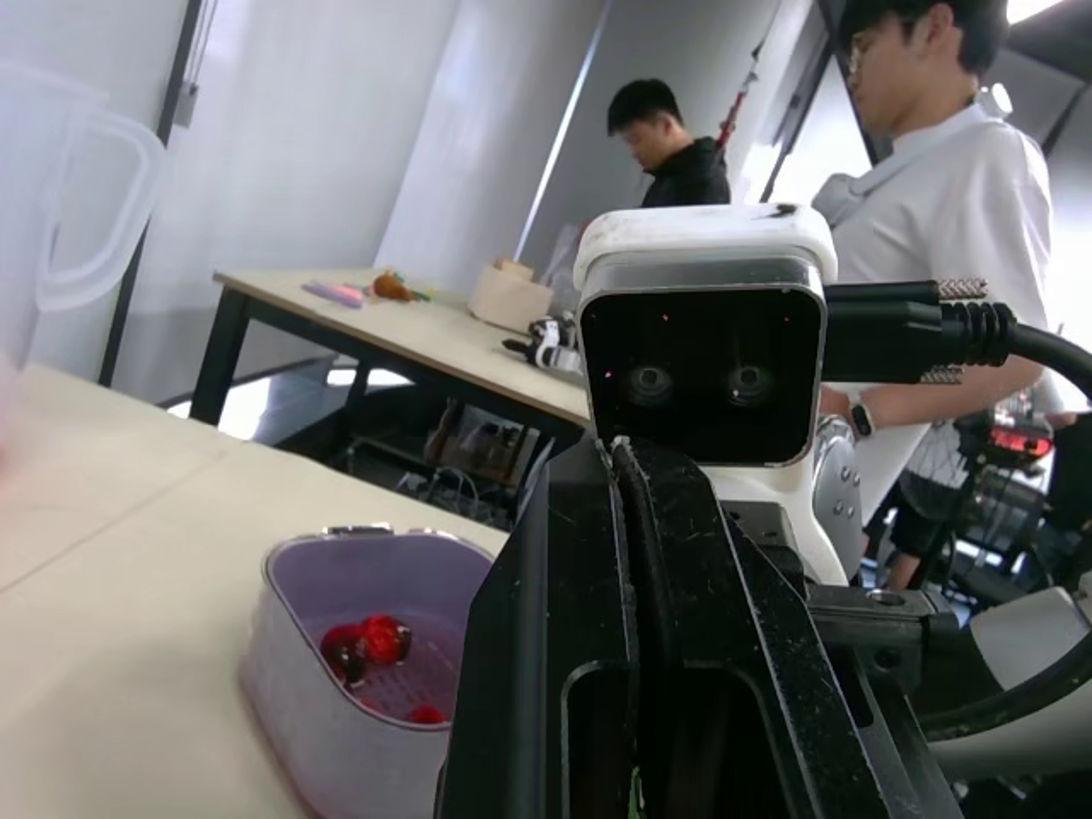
By my estimate, the red cherry @ (388, 638) is 39cm from the camera.
